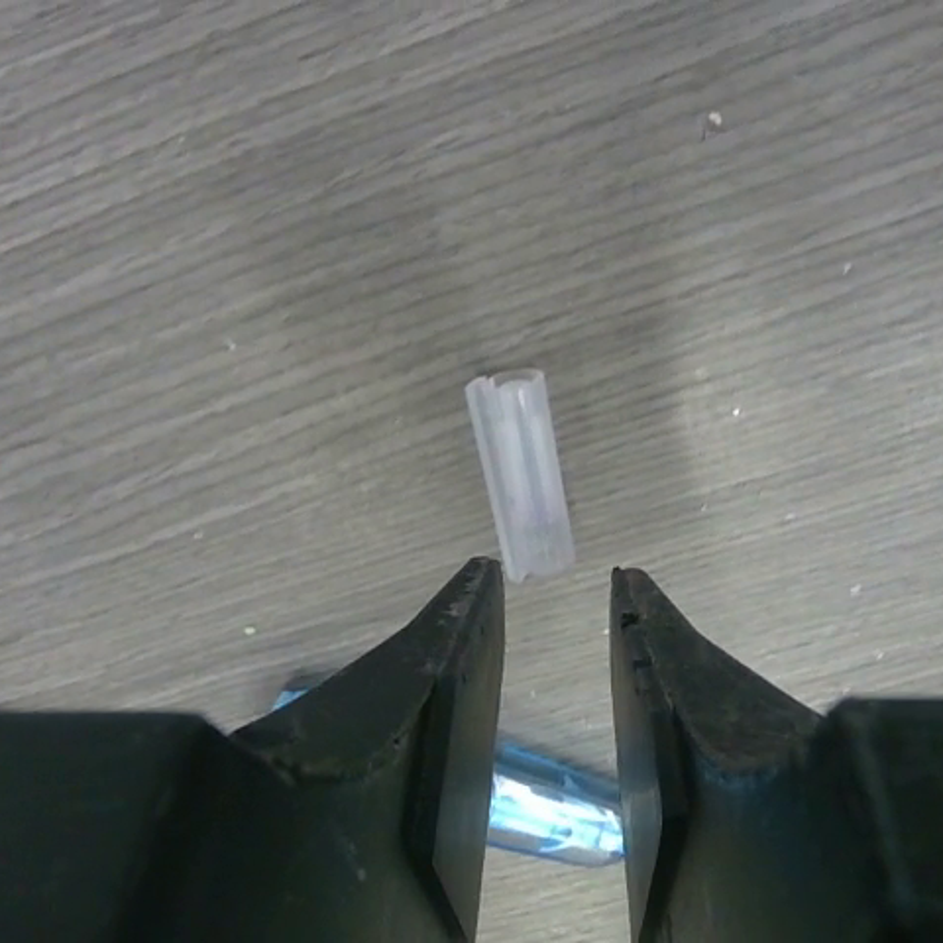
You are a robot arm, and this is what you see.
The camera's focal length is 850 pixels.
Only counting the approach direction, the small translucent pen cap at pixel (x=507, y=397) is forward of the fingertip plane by 3.0 centimeters.
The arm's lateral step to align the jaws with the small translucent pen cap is 0.9 centimeters to the left.
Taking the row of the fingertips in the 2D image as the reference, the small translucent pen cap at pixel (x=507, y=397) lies above it.
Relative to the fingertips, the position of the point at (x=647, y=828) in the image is lower.
